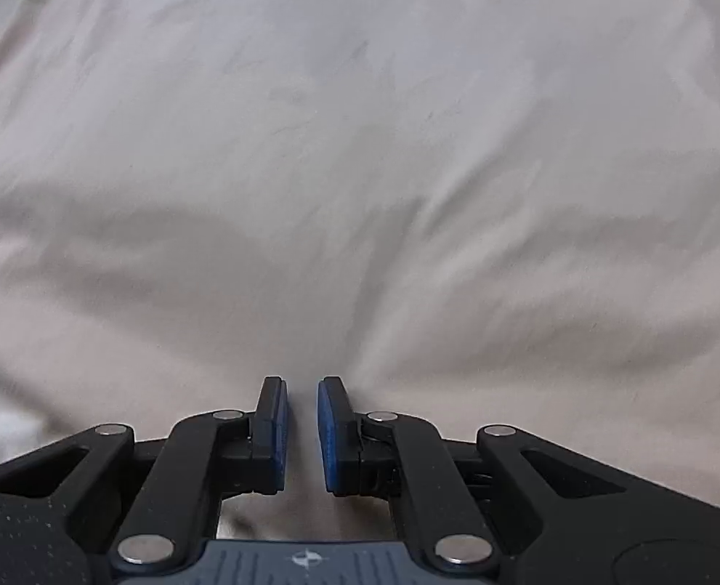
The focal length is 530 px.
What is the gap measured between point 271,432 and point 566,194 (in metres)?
0.14

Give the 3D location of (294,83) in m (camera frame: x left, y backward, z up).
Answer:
(0.027, -0.218, 0.088)

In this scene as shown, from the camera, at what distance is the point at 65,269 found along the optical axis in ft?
0.64

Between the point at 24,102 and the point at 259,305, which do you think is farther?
the point at 24,102

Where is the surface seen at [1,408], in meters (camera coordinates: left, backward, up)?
(0.140, -0.178, -0.048)

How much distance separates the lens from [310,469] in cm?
14.8

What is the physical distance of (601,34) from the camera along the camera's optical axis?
0.21 meters

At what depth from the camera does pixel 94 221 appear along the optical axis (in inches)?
8.01

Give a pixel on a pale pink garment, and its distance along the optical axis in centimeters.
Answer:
[389,150], 20.2 centimeters

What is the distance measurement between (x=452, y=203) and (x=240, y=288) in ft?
0.27

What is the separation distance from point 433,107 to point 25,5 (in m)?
0.26

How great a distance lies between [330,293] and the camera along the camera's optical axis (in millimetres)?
187

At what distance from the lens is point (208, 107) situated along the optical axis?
0.22 metres

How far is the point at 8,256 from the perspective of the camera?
7.79 inches

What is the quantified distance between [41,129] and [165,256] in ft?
0.36

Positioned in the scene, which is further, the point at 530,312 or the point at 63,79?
the point at 63,79

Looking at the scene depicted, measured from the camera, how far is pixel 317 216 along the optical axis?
19.7 centimetres
